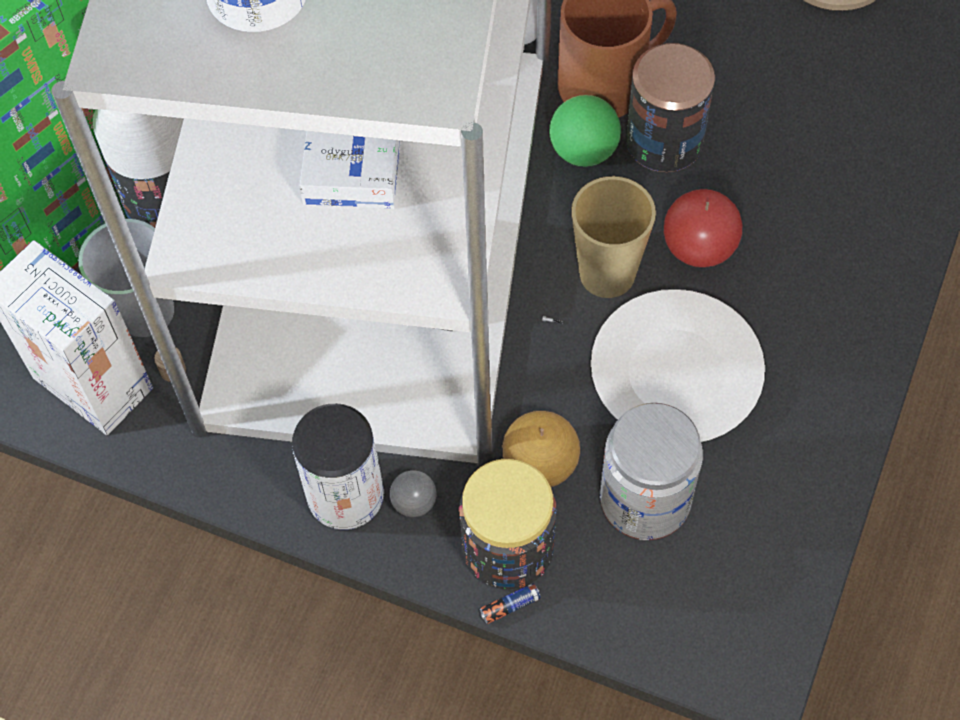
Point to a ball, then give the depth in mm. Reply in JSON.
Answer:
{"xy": [585, 130], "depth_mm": 1550}

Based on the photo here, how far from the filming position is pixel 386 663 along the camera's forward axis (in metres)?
2.30

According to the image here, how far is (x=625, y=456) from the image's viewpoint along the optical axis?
133.3 cm

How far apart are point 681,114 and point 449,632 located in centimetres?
102.6

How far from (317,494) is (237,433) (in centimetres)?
13.9

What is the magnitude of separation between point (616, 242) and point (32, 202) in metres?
0.52

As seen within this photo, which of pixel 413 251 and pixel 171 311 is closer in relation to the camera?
pixel 413 251

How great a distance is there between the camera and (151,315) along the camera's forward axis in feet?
4.20

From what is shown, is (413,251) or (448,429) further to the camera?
(448,429)

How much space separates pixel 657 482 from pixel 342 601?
1094mm

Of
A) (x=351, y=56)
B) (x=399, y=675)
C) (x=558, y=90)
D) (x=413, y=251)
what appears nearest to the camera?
(x=351, y=56)

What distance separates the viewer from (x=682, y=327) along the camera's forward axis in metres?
1.52

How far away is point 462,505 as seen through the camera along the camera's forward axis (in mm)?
1350

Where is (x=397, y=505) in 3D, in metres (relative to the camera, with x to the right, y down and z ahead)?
(-0.070, 0.124, 1.419)

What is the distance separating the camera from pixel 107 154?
4.638ft

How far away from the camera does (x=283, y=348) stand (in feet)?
4.93

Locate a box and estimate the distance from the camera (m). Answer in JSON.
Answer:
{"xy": [71, 337], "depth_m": 1.344}

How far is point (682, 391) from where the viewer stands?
148.9 centimetres

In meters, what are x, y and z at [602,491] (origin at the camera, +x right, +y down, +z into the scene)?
(0.104, 0.111, 1.414)
